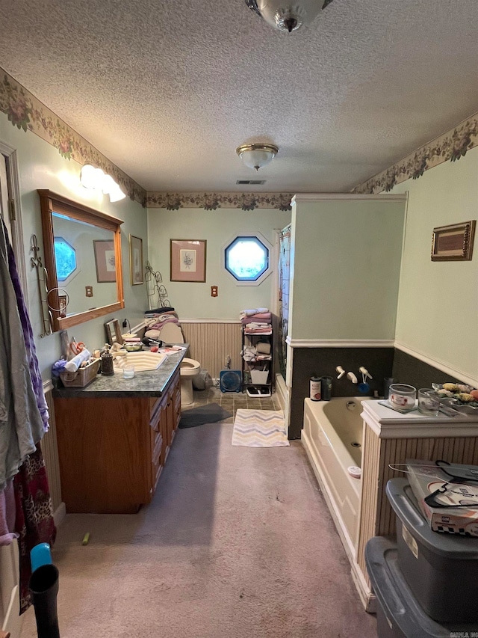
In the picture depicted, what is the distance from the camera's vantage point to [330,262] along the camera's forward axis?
276 cm

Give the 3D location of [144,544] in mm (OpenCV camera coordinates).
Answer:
(-521, 1243, 1854)

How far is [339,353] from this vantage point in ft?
9.43

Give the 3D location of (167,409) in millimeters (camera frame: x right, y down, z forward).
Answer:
(-541, 685, 2553)

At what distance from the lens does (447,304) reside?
2104mm

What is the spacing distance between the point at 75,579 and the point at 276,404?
8.05 ft

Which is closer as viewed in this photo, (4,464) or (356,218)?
(4,464)

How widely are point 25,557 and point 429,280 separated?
8.97ft

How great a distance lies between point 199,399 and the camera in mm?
3854

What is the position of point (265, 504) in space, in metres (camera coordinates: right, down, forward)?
(0.17, 1.20, 2.18)

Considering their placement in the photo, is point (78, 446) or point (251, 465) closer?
point (78, 446)

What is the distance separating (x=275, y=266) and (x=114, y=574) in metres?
3.29

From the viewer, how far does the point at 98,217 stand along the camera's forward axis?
8.11 ft

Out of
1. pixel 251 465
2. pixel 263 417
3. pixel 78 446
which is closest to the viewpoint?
pixel 78 446

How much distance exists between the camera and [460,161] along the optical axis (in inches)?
78.0

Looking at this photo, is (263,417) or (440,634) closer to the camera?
(440,634)

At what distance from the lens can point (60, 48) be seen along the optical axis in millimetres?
1330

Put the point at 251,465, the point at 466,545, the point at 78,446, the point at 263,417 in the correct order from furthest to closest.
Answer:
the point at 263,417
the point at 251,465
the point at 78,446
the point at 466,545

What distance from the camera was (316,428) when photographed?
2596 mm

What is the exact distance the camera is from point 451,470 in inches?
52.8

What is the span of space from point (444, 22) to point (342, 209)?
1528 mm

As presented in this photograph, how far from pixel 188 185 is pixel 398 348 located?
2663 millimetres

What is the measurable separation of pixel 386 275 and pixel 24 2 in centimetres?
262
